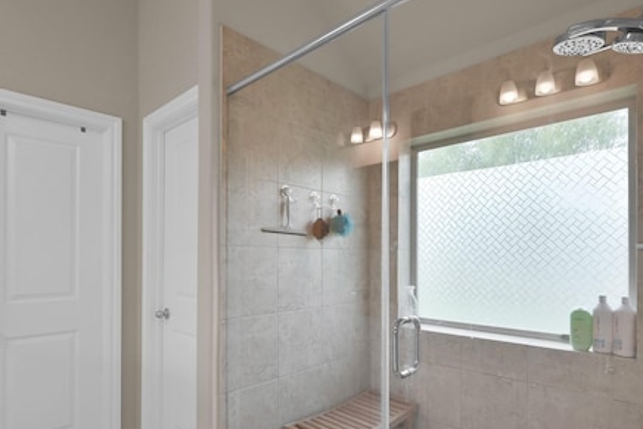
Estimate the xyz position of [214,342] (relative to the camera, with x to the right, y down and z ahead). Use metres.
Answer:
(-0.46, 0.55, 1.63)

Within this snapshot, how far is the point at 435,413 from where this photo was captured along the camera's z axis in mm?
1455

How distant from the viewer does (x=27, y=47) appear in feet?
6.92

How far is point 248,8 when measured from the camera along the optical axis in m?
1.91

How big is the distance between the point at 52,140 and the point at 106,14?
0.85 meters

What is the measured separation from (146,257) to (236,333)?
97 cm

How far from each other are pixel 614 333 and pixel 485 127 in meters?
0.83

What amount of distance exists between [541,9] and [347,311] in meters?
1.30

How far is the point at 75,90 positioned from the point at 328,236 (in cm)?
173

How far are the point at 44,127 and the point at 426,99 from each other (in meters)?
2.01

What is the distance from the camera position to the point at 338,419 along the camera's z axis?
5.07 feet

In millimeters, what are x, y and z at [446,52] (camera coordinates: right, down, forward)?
(470, -608, 1594)

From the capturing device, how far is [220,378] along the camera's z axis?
1618 mm

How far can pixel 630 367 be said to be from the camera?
126 cm

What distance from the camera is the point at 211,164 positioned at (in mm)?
1737

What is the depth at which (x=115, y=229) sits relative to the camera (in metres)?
2.31

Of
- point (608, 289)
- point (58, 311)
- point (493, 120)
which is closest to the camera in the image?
point (608, 289)

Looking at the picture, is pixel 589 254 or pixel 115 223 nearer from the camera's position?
pixel 589 254

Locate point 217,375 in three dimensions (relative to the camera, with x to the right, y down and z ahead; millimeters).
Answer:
(-448, 692, 1616)

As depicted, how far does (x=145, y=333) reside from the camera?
2.29 meters

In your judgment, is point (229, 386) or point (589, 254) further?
point (229, 386)

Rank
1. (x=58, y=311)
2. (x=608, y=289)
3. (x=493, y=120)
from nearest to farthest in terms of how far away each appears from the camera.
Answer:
(x=608, y=289)
(x=493, y=120)
(x=58, y=311)

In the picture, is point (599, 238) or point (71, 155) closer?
point (599, 238)
